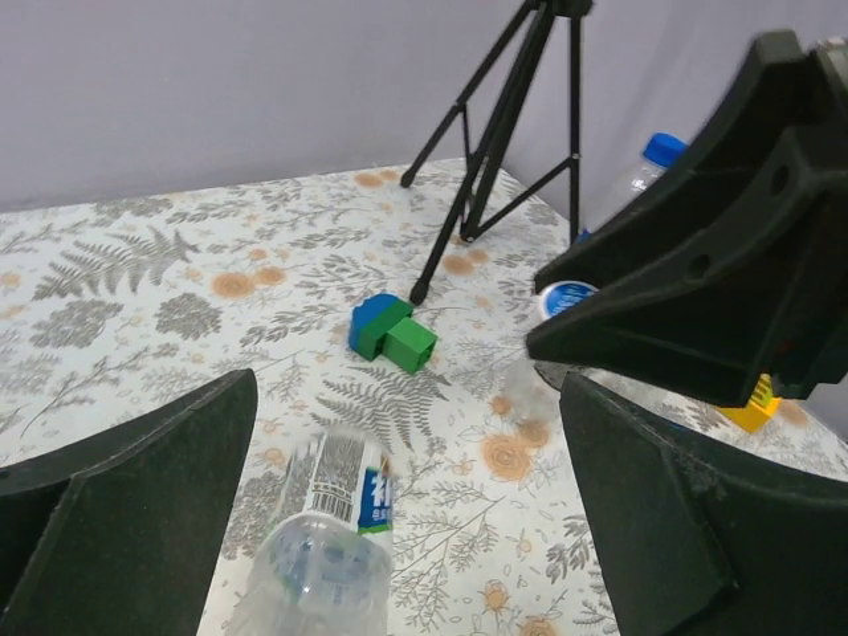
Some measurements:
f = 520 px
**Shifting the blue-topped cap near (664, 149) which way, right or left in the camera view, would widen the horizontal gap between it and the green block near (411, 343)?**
right

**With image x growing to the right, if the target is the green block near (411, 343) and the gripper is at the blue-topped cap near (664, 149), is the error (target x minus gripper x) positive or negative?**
negative

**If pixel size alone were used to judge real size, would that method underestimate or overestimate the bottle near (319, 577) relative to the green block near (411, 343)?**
overestimate

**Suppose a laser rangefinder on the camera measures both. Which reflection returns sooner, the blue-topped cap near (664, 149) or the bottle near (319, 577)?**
the bottle

